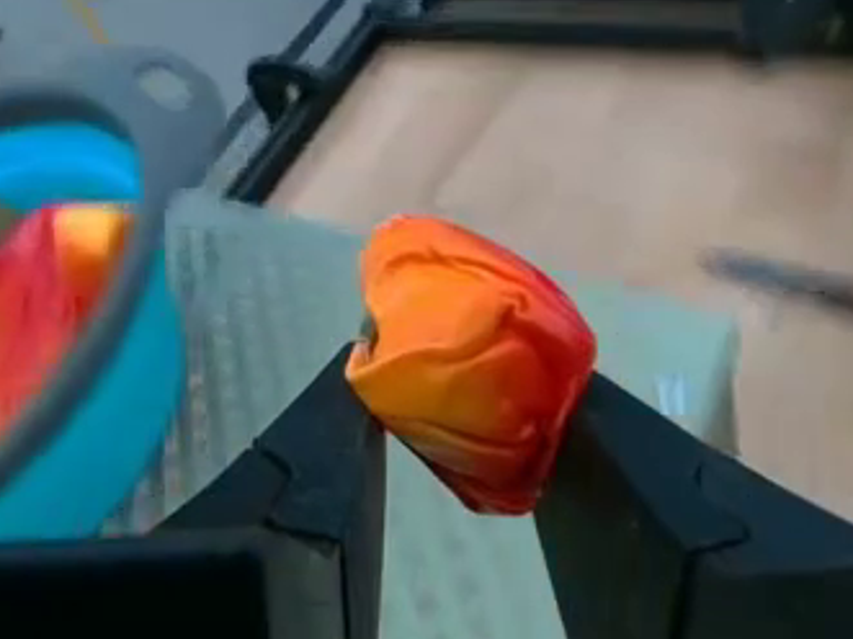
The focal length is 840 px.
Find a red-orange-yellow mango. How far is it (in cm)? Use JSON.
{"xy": [24, 336], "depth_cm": 24.1}
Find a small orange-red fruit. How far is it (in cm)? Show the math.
Pixel: (478, 354)
Opposite edges: (364, 325), (573, 413)
Apparent span = √((573 - 364)² + (413 - 325)²) = 227 px
Physical span ≈ 2.4 cm
Distance from the camera = focal length · physical span / apparent span = 840 · 2.4 / 227 = 8.9 cm
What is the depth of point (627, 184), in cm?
48.6
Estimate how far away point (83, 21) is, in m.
3.012
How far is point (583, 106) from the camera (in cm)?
54.2
